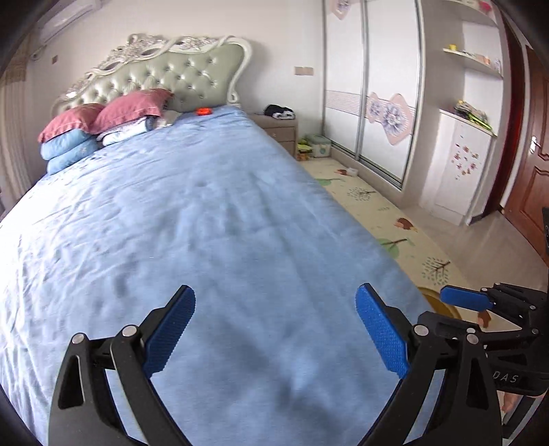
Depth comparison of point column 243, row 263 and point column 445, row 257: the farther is point column 445, row 257.
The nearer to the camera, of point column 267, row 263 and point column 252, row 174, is point column 267, row 263.
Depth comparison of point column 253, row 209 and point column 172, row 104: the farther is point column 172, row 104.
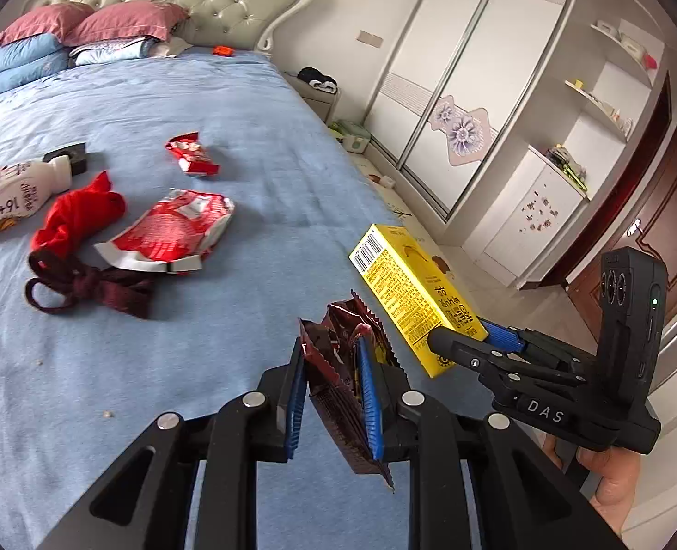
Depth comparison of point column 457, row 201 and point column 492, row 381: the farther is point column 457, row 201.
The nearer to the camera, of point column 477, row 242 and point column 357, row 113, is point column 477, row 242.
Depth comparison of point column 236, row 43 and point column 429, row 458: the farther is point column 236, row 43.
